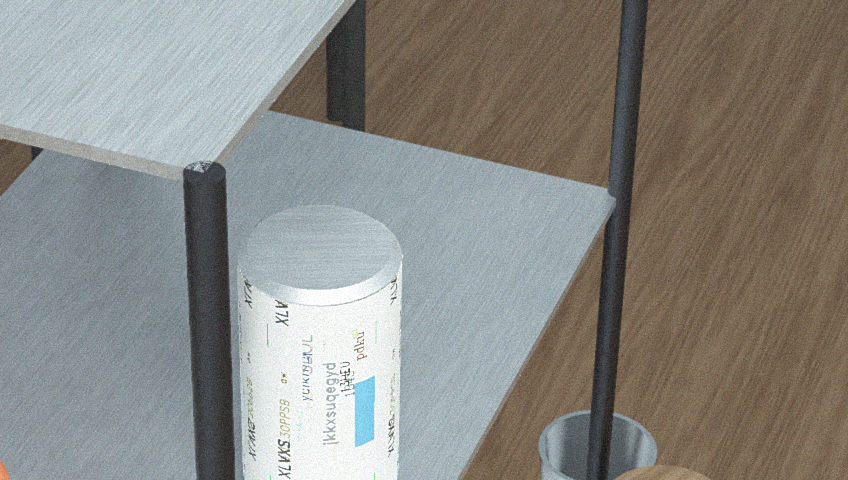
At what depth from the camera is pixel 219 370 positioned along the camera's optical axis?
0.750 meters

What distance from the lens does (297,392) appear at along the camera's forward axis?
1.001m

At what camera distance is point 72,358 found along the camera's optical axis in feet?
3.714

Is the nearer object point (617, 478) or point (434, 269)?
point (434, 269)

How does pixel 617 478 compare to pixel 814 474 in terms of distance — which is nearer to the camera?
pixel 617 478

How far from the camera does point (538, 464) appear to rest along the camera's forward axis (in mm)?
2923

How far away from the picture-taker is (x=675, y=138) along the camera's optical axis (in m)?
3.486

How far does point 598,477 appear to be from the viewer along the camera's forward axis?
1351 mm

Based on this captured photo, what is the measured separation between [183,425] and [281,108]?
8.032 feet

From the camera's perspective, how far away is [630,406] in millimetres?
3012

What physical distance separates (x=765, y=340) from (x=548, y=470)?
1754mm

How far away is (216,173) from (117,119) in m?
0.041

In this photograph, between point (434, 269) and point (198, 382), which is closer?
point (198, 382)

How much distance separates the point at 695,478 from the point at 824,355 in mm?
1806

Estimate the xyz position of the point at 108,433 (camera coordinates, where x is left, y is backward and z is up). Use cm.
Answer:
(13.7, -109.1, -8.4)

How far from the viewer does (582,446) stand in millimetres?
1453

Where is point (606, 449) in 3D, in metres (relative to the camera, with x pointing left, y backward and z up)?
(-0.098, -1.341, -0.112)

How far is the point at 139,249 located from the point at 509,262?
0.582 ft

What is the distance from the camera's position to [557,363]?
3.076 meters

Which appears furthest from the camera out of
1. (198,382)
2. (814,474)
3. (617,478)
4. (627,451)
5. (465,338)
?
(814,474)

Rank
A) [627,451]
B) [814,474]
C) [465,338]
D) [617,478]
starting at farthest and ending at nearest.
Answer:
1. [814,474]
2. [627,451]
3. [617,478]
4. [465,338]

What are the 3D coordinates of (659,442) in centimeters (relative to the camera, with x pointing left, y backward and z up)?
(-27.8, -296.0, -23.9)

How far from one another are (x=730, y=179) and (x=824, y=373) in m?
0.423
